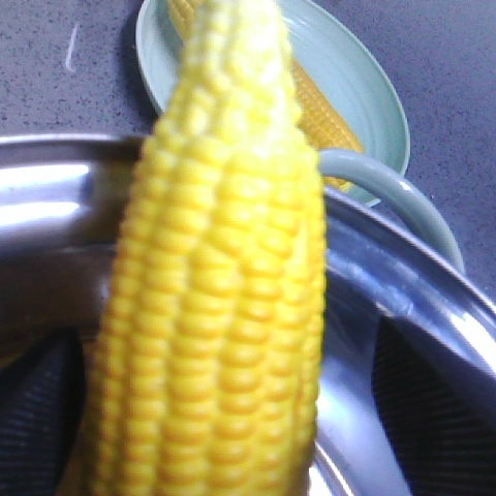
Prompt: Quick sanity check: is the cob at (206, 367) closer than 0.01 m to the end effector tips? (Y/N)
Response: N

